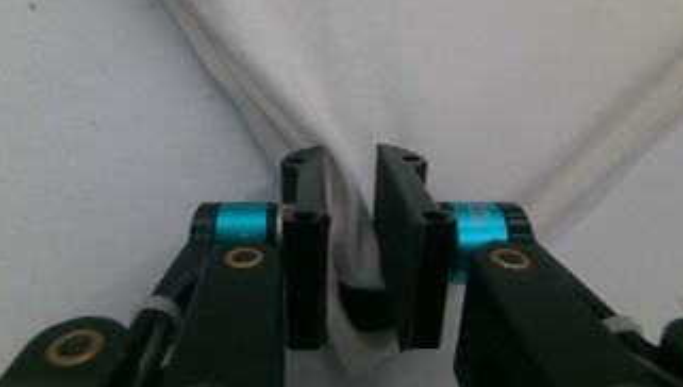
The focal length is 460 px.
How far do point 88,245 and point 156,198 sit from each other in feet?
0.061

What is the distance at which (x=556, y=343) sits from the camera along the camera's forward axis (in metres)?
0.057

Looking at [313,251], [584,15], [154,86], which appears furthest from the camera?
[584,15]

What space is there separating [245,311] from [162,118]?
0.257 feet

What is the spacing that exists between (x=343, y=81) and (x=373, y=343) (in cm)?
7.5

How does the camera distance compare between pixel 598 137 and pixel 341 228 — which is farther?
pixel 598 137

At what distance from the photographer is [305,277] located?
7.9 cm

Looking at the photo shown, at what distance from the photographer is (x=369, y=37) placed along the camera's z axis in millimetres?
142

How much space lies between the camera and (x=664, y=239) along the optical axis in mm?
127

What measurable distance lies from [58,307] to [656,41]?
0.623 feet

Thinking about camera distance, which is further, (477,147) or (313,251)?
(477,147)

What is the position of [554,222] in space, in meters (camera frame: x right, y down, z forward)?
(0.054, 0.007, 0.123)

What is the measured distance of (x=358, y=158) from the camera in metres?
0.109

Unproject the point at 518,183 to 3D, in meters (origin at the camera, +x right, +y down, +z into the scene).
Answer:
(0.047, -0.003, 0.126)

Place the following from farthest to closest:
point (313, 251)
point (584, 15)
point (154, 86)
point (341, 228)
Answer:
point (584, 15)
point (154, 86)
point (341, 228)
point (313, 251)

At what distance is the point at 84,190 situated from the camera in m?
0.109

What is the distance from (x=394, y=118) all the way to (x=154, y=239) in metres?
0.071

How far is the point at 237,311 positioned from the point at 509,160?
0.309ft

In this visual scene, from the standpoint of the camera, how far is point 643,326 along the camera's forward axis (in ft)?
0.381

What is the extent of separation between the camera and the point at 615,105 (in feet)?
0.470

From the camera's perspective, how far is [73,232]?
0.341 feet

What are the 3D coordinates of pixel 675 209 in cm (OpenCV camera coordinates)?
(9.0, 0.4, 13.1)

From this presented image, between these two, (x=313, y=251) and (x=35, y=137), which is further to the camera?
(x=35, y=137)
